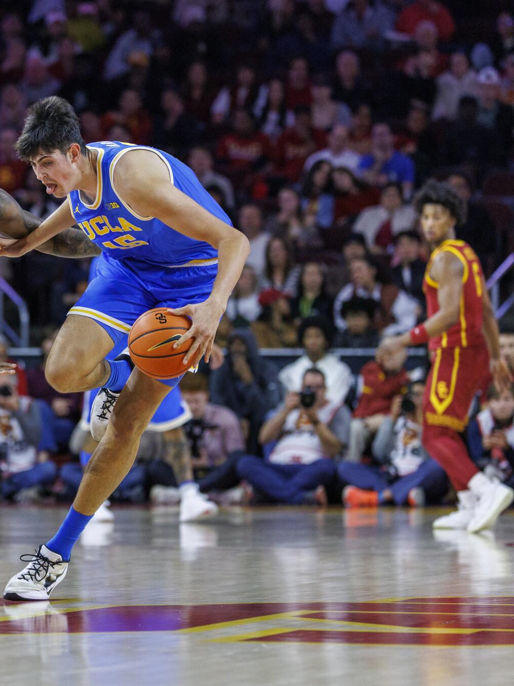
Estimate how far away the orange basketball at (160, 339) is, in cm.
845.3
